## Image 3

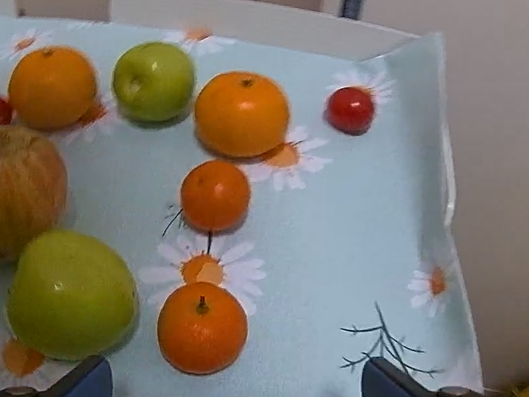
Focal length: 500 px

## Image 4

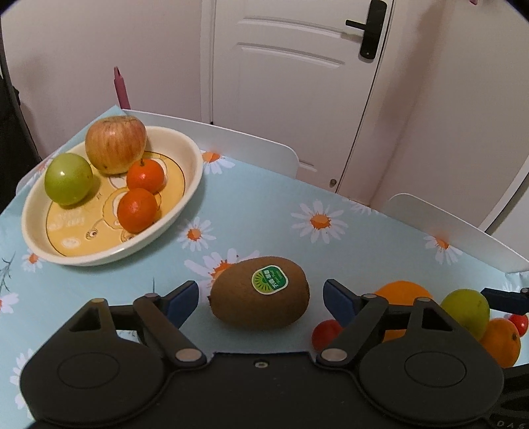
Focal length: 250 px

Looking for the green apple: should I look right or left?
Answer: left
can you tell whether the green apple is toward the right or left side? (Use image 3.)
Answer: left
